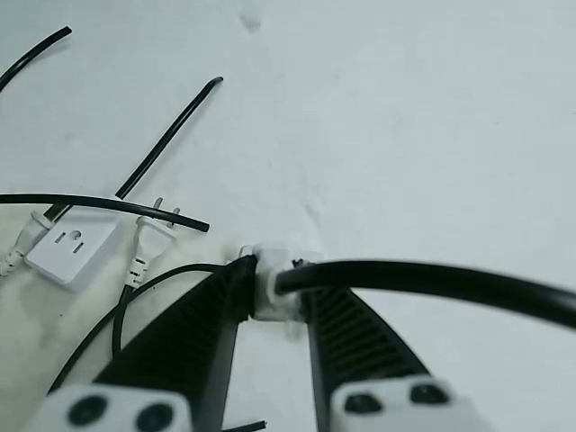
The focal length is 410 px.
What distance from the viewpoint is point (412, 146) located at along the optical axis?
27.9 centimetres

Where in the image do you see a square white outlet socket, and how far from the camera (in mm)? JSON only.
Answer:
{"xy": [71, 247], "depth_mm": 213}

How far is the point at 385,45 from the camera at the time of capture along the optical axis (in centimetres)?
32.4

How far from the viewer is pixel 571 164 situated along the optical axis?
0.278m

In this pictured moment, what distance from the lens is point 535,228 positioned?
10.00 inches

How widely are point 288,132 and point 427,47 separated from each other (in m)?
0.141

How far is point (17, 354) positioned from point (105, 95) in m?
0.174

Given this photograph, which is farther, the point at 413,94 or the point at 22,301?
the point at 413,94

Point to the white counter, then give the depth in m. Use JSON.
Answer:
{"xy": [405, 108], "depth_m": 0.295}

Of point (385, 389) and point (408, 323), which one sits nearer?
point (385, 389)

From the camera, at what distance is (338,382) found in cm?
8.5

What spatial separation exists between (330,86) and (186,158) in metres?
0.118

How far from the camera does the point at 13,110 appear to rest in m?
0.280

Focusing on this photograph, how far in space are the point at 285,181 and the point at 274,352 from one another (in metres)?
0.105

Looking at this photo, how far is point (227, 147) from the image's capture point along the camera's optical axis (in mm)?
272

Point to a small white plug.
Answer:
(268, 292)

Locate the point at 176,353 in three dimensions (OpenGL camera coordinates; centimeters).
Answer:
(-2.4, -3.2, -9.1)

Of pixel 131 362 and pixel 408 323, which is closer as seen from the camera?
pixel 131 362

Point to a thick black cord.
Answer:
(432,282)

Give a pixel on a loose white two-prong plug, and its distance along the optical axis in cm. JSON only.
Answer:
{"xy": [151, 236], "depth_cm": 22.2}

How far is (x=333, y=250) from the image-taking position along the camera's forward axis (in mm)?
241

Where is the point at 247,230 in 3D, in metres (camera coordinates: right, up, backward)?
(-0.021, -0.012, -0.245)
